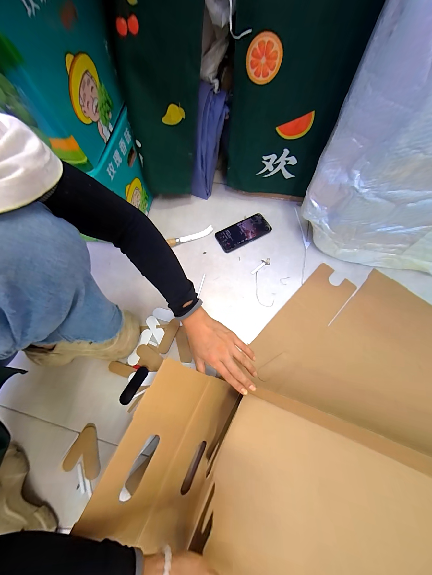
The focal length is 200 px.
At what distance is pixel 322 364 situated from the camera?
0.48 m

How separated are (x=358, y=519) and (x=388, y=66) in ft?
2.60

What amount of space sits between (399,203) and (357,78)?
23.3 cm

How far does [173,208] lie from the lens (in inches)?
26.42

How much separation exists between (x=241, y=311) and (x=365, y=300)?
1.077 feet

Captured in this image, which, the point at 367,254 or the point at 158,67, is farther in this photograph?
the point at 367,254

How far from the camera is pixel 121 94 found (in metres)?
0.48

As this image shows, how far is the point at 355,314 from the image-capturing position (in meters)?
0.53

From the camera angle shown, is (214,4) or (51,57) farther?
(214,4)

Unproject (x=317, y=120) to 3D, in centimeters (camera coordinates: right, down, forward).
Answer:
(22.5, -36.9, 45.2)

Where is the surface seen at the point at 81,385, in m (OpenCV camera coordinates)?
(-0.315, 0.231, 0.480)

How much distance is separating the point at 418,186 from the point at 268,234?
0.33 m

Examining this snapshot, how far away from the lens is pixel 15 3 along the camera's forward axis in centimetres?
25.9

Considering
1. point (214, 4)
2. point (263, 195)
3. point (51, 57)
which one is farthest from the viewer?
point (263, 195)

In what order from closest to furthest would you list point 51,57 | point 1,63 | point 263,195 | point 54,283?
1. point 54,283
2. point 1,63
3. point 51,57
4. point 263,195

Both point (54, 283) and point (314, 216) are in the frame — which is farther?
point (314, 216)

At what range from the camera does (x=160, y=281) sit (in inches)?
13.94

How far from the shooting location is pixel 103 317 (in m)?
0.33

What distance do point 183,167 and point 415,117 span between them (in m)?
0.50

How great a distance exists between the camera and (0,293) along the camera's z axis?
0.16 m

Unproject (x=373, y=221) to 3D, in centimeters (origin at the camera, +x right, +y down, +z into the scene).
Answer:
(35.2, -14.8, 45.8)

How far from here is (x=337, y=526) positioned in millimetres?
407

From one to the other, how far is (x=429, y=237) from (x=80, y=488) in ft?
3.00
